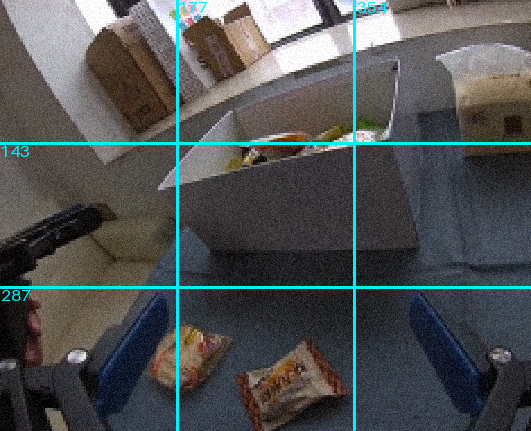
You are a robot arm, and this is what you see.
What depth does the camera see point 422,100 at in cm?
38.2

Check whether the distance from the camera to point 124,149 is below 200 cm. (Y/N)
Y

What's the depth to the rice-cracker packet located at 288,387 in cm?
19.4

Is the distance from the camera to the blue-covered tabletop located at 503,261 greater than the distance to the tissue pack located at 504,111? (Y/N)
N

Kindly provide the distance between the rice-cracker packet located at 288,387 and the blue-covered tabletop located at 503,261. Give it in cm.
20.3

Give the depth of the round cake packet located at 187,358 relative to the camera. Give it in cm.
25.9

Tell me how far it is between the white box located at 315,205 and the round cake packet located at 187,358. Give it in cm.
19.7

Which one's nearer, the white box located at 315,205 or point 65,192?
white box located at 315,205

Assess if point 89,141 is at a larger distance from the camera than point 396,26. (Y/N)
Y

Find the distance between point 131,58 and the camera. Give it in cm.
75.0

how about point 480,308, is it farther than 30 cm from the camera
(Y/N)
N

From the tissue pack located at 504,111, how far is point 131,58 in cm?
95.1

